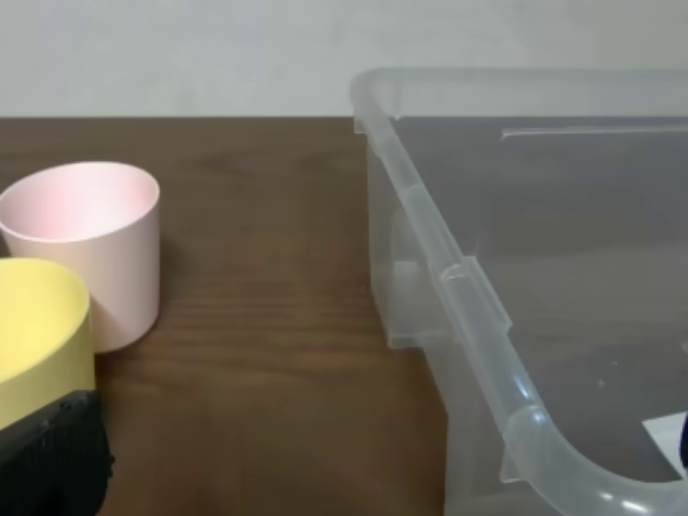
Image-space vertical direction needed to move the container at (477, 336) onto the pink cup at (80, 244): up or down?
up

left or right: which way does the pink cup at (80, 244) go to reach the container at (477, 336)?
right

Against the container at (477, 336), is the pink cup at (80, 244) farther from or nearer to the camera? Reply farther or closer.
farther

